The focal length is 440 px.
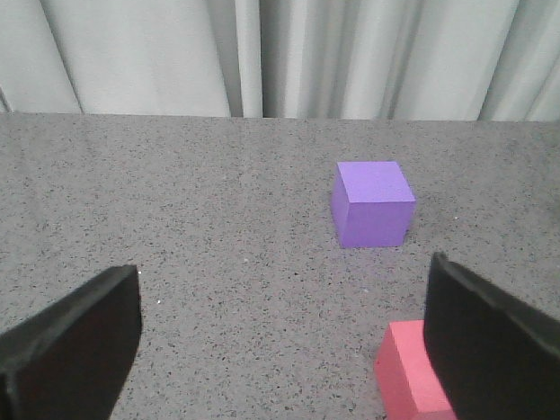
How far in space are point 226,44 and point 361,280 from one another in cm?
34.9

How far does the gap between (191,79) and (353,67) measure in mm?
215

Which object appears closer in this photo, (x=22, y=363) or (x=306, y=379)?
(x=22, y=363)

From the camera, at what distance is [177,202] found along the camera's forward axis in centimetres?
47.0

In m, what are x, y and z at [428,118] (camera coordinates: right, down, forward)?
(0.214, -0.133, 0.633)

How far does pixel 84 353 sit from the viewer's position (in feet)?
0.259

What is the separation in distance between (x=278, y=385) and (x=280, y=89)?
15.94 inches

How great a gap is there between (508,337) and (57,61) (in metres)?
0.594

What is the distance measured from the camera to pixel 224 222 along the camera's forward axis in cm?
45.0

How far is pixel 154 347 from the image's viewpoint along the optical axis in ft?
1.137

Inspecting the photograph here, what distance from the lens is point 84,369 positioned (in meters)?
0.079

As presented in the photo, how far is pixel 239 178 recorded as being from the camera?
503mm

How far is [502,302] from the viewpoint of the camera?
8.2 cm

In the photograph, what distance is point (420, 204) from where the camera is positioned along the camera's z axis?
0.484 m

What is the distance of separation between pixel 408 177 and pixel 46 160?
422mm

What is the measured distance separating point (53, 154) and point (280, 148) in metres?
0.270

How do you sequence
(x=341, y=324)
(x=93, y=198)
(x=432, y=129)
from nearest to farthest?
(x=341, y=324) → (x=93, y=198) → (x=432, y=129)

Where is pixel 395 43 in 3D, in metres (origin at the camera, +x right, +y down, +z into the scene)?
(0.150, -0.215, 0.562)

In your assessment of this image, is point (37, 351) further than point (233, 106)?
No

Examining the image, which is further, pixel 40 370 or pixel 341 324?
pixel 341 324

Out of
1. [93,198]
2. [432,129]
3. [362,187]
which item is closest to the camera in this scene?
[362,187]

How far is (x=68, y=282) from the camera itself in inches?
15.25

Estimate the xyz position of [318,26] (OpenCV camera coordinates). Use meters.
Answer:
(0.049, -0.230, 0.546)
